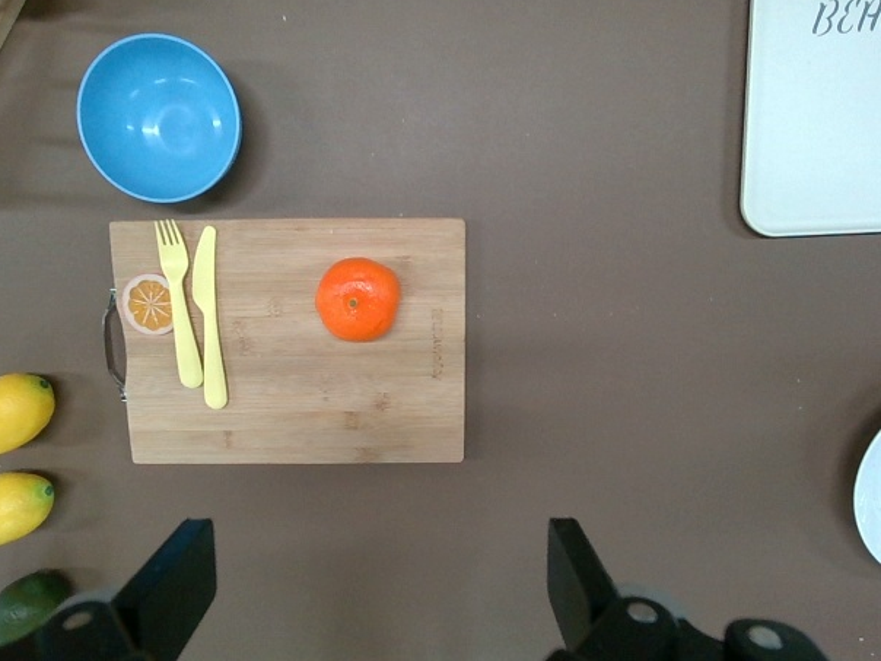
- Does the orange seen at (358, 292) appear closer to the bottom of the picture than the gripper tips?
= No.
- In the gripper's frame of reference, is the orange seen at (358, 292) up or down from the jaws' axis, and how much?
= Up by 2.2 in.
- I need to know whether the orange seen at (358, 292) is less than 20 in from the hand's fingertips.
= Yes.
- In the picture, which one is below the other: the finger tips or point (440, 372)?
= The finger tips.
